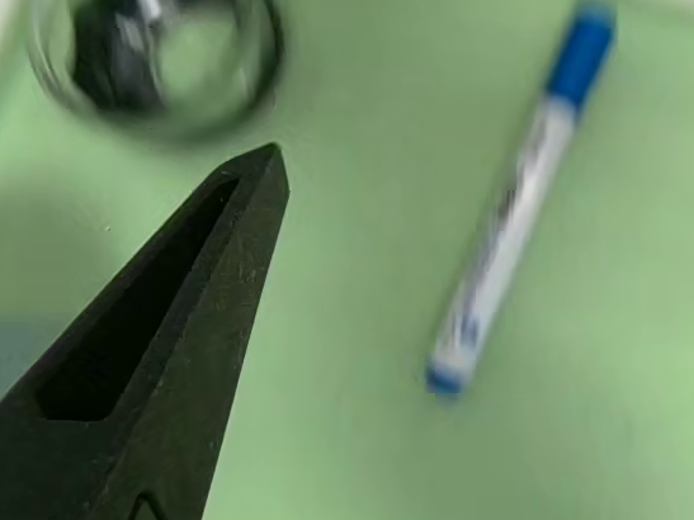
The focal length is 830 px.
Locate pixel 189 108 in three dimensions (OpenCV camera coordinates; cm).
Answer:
(-5.1, -5.2, 29.3)

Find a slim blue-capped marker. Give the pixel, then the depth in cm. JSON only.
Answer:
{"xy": [517, 202], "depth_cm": 28.9}

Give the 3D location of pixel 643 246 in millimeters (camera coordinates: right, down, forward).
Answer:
(109, -5, 291)

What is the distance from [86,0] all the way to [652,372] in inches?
9.52

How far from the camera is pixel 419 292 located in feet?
1.021

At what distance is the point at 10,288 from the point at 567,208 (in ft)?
0.707

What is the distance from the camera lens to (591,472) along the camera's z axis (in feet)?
0.942

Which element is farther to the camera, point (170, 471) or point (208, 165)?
point (208, 165)

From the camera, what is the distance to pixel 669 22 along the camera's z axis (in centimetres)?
29.6

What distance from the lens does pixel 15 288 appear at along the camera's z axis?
13.78 inches

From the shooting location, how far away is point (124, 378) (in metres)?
0.098

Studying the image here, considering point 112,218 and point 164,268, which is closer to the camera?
point 164,268

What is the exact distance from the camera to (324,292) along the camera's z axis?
12.59 inches

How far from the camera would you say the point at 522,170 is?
29.1 cm

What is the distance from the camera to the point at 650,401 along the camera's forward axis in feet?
0.932

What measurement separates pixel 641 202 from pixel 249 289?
213 millimetres

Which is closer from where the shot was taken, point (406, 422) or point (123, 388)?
point (123, 388)
